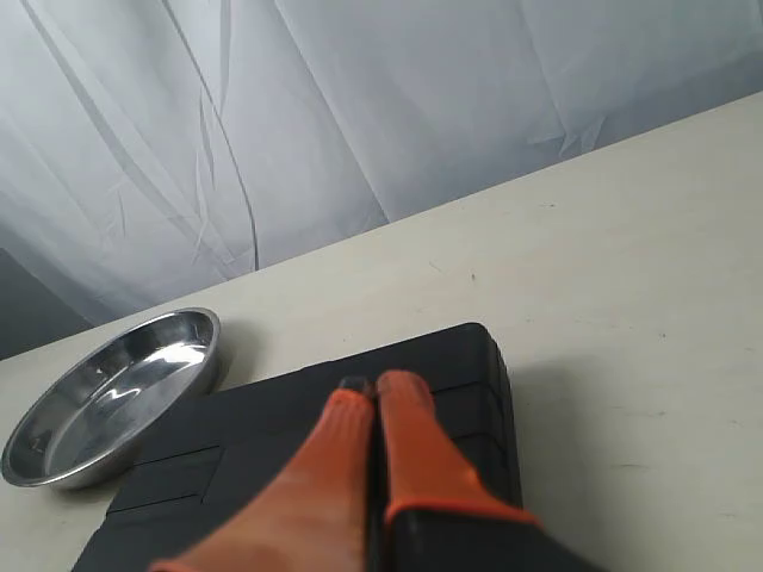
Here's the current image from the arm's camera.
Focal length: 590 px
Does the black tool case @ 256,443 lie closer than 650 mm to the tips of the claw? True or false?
True
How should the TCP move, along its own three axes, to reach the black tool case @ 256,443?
Left 77 mm, down 174 mm and forward 219 mm
